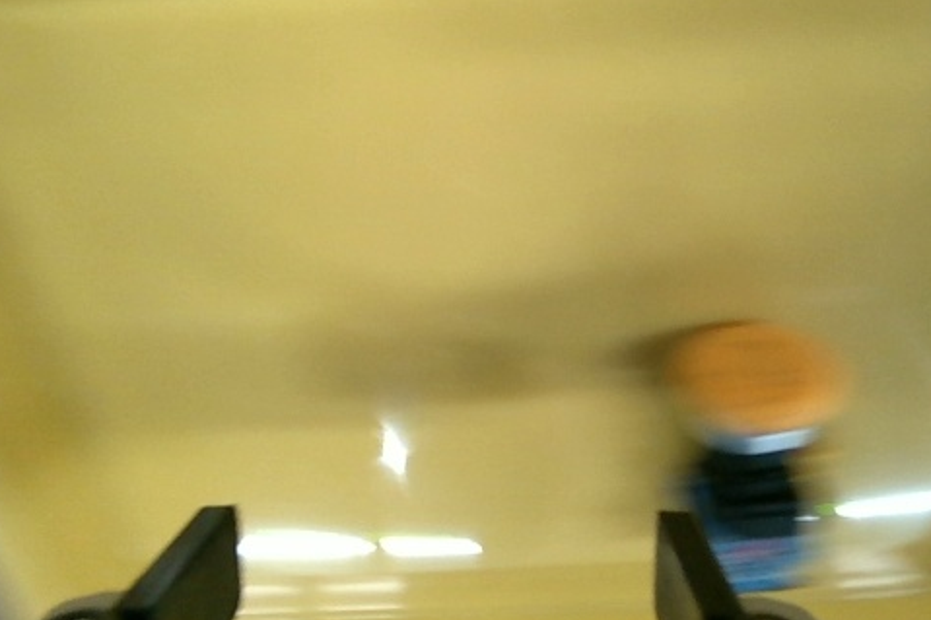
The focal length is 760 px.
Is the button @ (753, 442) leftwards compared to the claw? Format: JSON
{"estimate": false}

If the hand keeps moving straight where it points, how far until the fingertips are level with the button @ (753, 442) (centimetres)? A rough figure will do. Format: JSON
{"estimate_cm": 3}

